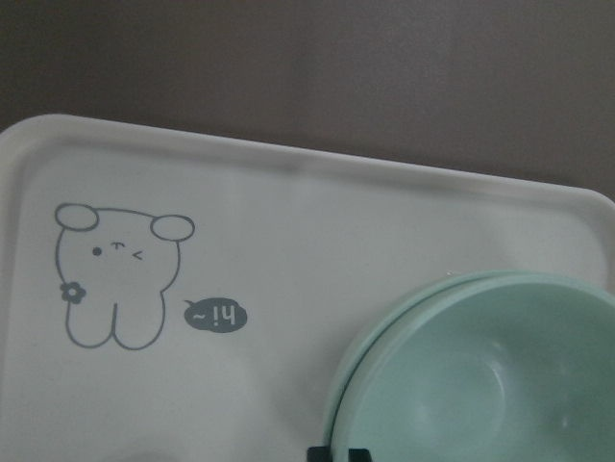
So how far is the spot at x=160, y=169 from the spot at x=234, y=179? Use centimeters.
3.3 cm.

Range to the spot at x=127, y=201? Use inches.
7.8 in.

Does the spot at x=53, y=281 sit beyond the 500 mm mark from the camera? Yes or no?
No.

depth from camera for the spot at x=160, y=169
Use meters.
0.201 m.

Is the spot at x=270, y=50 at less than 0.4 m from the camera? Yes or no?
Yes.

